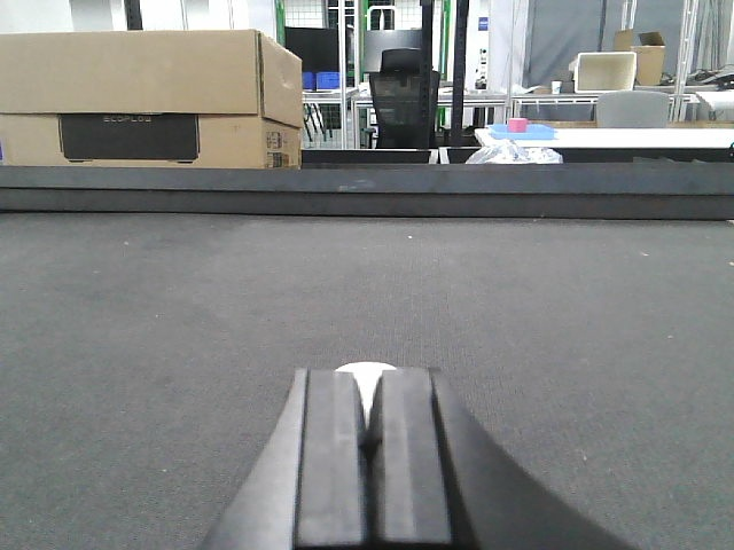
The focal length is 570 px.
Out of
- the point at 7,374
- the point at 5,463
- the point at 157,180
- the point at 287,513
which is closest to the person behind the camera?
the point at 287,513

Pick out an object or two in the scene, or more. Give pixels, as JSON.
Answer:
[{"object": "white blob", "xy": [364, 371]}]

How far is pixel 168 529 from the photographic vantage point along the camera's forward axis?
0.310 metres

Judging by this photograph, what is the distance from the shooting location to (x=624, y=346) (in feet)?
1.661

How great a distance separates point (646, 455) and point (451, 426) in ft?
1.091

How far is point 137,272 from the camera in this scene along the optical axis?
0.709 meters

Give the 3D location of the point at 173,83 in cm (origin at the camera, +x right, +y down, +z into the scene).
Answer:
(-32.0, -28.9, 94.8)

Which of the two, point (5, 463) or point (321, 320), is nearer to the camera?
point (5, 463)

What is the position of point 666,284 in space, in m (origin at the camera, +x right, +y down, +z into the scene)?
(0.341, 0.032, 0.648)

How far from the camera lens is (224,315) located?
1.921 feet

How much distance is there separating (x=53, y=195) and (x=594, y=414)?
3.105ft

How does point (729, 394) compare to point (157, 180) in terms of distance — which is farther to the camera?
point (157, 180)

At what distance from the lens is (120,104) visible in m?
0.977

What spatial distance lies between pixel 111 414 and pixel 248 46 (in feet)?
2.215

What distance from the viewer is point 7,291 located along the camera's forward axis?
0.655 m

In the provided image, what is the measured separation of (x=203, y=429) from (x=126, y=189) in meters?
0.707

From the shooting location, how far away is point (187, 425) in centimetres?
40.1

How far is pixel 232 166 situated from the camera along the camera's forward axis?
1.003m
